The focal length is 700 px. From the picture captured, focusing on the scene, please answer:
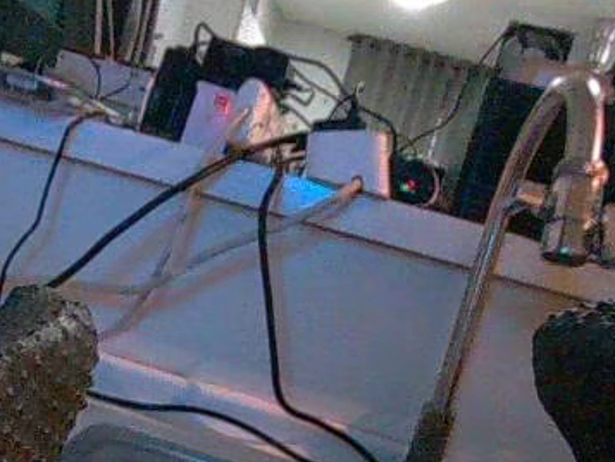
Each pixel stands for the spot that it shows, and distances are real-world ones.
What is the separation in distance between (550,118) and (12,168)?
1.434 ft

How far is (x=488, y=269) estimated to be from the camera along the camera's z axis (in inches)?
21.01

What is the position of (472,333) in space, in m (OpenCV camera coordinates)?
(0.125, 0.078, 0.539)

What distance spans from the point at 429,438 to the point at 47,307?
471mm

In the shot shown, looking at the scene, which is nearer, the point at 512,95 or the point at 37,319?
the point at 37,319

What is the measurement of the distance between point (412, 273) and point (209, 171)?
18.5cm

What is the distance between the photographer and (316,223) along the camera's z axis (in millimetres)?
577

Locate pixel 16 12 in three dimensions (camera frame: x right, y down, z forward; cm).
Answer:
(-30.0, -22.4, 71.2)

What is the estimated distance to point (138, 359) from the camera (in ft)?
1.974

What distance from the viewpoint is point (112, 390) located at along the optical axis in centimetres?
59.2

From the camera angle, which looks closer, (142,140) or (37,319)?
(37,319)

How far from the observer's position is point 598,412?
8.9cm

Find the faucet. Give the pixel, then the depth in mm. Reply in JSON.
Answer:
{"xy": [569, 218], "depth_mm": 350}

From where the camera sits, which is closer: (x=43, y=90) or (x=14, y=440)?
(x=14, y=440)

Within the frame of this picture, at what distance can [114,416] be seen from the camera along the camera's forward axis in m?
0.564

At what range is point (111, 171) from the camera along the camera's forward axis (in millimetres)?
596

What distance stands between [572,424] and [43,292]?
0.075 metres

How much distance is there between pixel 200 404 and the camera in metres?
0.593
